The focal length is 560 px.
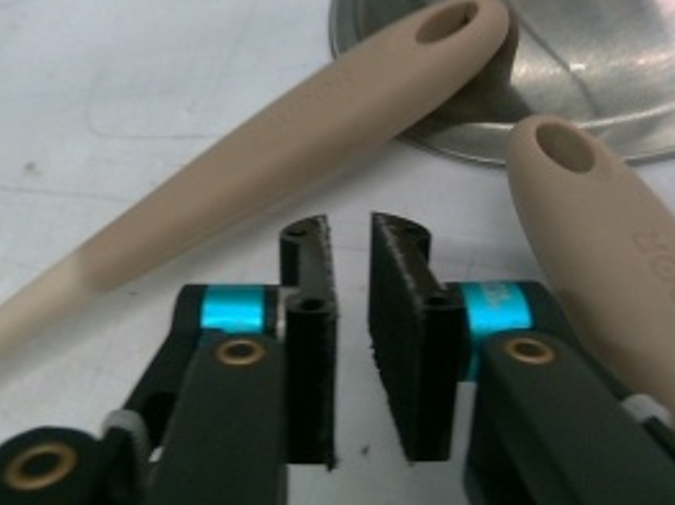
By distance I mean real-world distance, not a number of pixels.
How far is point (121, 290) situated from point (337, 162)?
0.272ft

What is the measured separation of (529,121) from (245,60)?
11.0 centimetres

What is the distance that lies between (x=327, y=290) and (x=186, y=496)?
36 millimetres

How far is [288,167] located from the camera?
12.7 cm

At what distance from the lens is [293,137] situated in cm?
12.6

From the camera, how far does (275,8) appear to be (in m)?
0.193

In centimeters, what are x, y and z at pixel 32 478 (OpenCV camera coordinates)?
(-2.9, 2.1, 5.1)

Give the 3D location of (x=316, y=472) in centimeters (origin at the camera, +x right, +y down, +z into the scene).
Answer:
(-0.4, 4.6, 11.6)

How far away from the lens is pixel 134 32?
236 mm

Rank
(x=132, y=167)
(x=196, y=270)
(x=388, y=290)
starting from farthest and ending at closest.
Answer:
(x=132, y=167) > (x=196, y=270) > (x=388, y=290)

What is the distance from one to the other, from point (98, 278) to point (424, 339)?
0.102 metres

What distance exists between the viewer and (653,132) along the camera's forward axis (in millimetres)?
112

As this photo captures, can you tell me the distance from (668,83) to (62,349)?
0.172m

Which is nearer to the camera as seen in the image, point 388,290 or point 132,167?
point 388,290

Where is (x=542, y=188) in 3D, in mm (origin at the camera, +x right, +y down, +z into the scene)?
(37, -12, 104)

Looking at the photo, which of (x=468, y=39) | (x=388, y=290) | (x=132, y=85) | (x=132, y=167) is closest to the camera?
(x=388, y=290)

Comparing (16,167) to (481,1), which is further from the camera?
(16,167)

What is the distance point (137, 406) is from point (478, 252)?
0.258 ft

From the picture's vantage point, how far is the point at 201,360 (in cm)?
6.5

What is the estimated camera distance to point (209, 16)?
8.39 inches

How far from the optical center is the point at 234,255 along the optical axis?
0.152 meters

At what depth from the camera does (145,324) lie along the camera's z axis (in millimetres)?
156

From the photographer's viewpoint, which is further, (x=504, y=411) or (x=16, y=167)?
(x=16, y=167)
